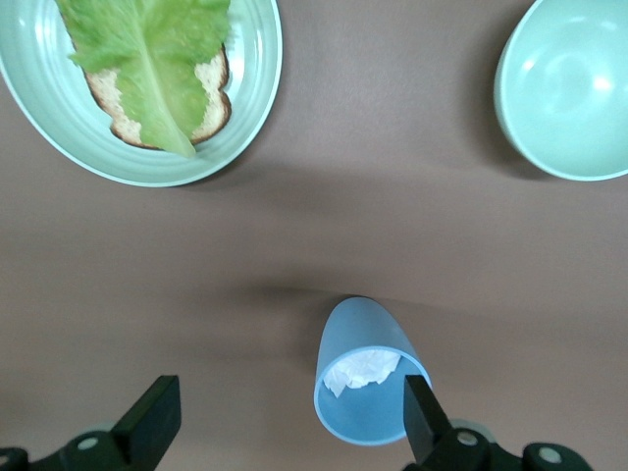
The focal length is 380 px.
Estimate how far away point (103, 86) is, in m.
0.27
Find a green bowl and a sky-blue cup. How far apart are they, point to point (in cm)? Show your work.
Green bowl: pixel (561, 80), depth ≈ 28.7 cm
Sky-blue cup: pixel (365, 417), depth ≈ 29.0 cm
Gap in the image plane ≈ 29.8 cm
Depth gap = 29.0 − 28.7 = 0.3 cm
Distance = √(gap in the image plane² + depth gap²) = √(29.8² + 0.3²) = 29.8 cm
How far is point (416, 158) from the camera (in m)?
0.31
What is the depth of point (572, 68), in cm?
28.4
